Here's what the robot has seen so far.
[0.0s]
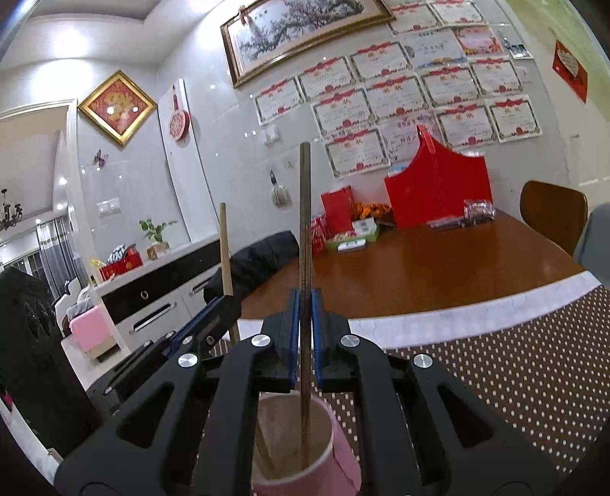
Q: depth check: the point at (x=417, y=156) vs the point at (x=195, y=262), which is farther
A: The point at (x=195, y=262).
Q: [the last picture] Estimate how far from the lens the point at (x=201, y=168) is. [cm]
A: 142.2 centimeters.
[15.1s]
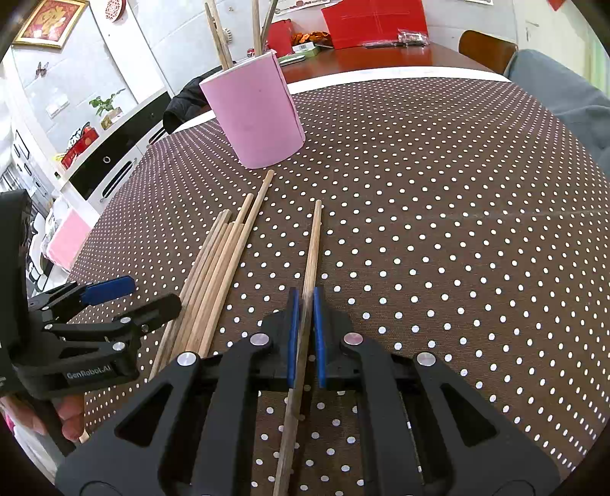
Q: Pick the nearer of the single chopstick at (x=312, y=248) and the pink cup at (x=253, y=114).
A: The single chopstick.
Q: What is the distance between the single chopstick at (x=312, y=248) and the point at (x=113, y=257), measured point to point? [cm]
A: 28.0 centimeters.
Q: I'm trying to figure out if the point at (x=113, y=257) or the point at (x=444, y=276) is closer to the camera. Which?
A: The point at (x=444, y=276).
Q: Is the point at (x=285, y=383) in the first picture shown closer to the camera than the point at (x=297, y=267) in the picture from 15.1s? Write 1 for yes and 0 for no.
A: 1
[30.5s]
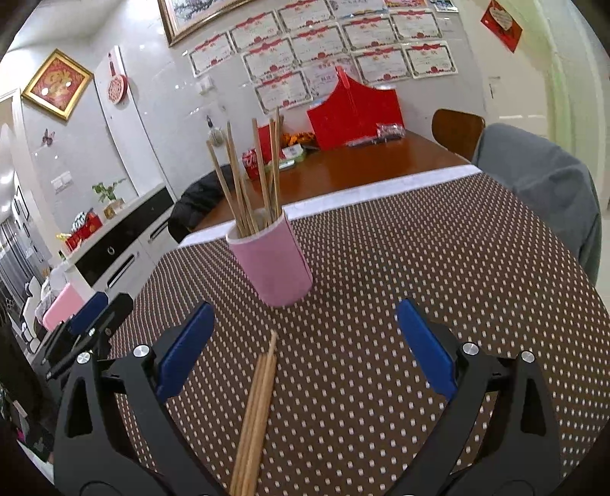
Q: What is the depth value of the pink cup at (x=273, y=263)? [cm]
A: 27.3 centimeters.
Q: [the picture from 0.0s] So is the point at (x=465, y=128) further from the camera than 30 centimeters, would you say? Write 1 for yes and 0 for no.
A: 1
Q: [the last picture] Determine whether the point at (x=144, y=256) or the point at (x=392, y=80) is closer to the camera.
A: The point at (x=392, y=80).
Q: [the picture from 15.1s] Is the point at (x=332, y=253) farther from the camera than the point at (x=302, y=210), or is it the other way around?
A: The point at (x=302, y=210).
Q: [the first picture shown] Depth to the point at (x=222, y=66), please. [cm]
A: 115.2 centimeters.
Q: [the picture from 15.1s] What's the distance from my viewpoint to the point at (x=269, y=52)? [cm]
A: 16.8 centimeters.
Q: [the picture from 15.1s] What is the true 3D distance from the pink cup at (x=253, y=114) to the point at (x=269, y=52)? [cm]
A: 6.4 centimeters.
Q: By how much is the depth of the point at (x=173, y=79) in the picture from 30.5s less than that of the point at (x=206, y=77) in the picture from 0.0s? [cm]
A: 17.7 centimeters.
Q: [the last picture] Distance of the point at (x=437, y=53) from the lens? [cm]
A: 82.3 centimeters.
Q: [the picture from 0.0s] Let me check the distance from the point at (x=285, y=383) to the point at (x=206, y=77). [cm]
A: 172.2 centimeters.
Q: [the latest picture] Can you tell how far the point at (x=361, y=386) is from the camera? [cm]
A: 17.9 centimeters.
